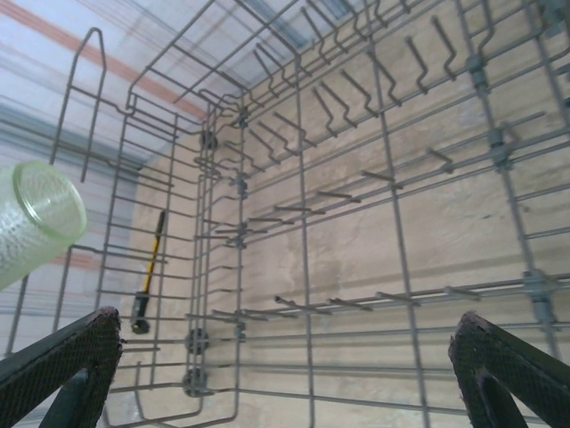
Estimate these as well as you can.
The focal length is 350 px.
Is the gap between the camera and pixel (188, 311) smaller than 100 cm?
yes
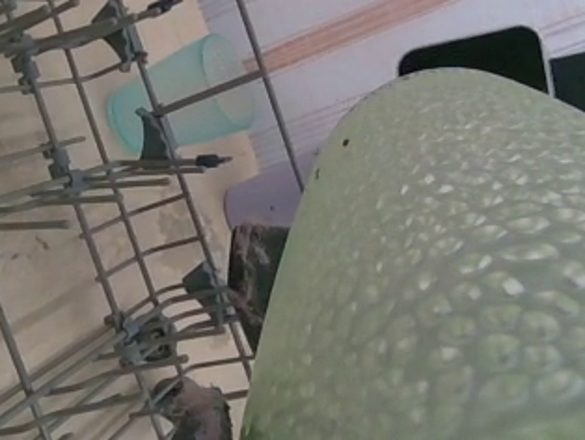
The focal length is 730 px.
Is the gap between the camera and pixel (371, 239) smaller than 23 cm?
yes
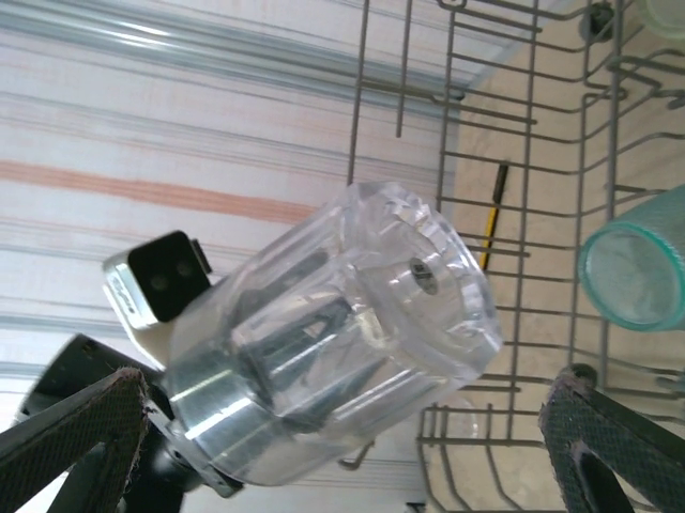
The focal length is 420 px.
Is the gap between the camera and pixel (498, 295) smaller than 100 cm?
yes
